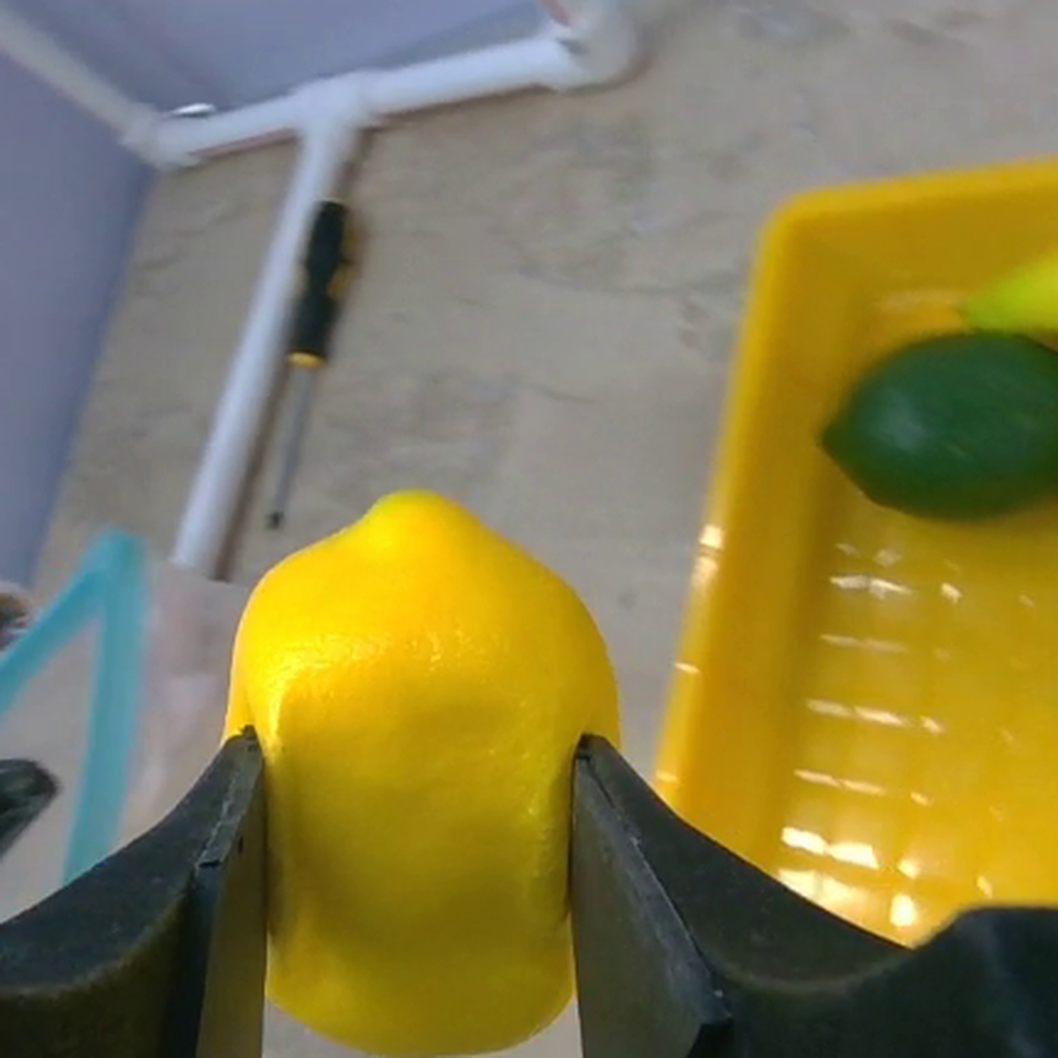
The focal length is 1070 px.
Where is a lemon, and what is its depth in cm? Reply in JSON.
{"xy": [424, 677], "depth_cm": 13.2}
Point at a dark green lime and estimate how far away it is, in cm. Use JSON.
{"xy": [966, 432], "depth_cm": 34.4}
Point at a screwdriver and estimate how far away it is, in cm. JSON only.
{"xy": [331, 246], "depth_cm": 62.0}
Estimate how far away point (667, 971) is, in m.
0.069
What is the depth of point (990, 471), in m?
0.344
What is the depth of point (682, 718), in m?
0.371
